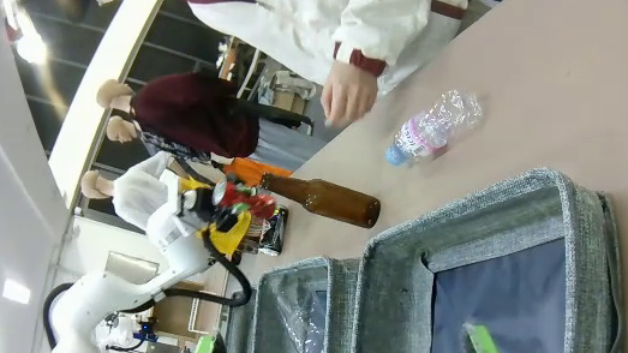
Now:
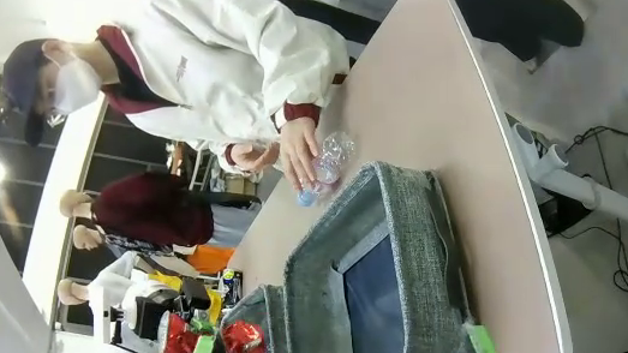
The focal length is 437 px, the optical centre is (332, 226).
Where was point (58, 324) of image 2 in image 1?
[78, 209]
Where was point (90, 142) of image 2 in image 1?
[142, 29]
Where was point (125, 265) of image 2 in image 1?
[157, 165]
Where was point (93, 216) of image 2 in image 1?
[131, 111]
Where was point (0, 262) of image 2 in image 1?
[27, 142]
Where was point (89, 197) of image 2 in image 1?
[130, 89]
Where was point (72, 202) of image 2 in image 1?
[111, 93]
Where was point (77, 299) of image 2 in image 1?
[100, 193]
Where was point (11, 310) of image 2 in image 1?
[32, 192]
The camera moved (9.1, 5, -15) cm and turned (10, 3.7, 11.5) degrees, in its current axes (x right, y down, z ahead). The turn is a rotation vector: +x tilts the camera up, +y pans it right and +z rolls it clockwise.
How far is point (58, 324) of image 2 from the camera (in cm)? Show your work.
Match in image 1: (78, 209)
Lens distortion: too large to triangulate
Estimated depth ≈ 537.6 cm
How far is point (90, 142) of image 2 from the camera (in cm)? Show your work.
Match in image 1: (142, 29)
Lens distortion: too large to triangulate
Estimated depth ≈ 494.5 cm
